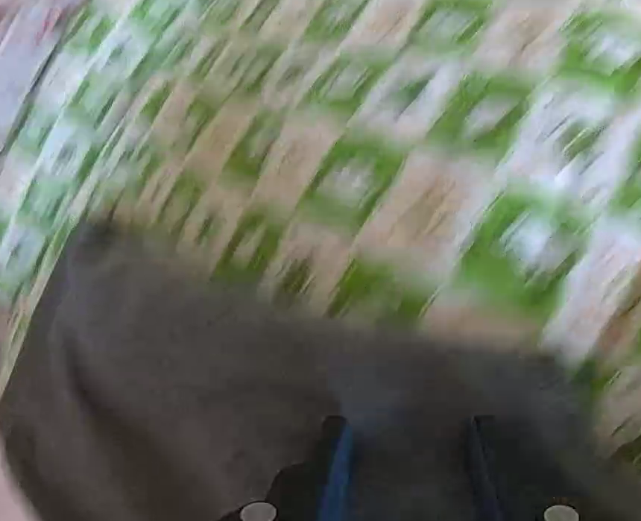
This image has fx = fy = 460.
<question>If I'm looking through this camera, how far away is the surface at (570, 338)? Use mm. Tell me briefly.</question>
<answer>About 132 mm from the camera.</answer>
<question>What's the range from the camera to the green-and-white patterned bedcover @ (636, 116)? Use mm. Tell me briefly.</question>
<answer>136 mm, roughly.</answer>
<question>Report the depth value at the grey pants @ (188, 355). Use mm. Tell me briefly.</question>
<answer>Close to 194 mm.</answer>
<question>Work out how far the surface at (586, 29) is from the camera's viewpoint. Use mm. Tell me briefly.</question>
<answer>Maybe 152 mm.</answer>
